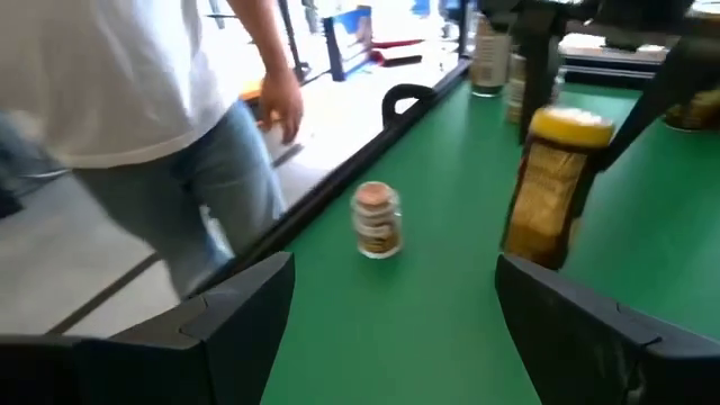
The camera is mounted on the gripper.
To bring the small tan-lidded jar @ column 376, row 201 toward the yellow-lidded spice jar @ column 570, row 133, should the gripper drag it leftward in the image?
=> no
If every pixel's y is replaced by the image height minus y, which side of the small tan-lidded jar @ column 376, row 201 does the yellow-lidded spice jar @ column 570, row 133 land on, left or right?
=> right
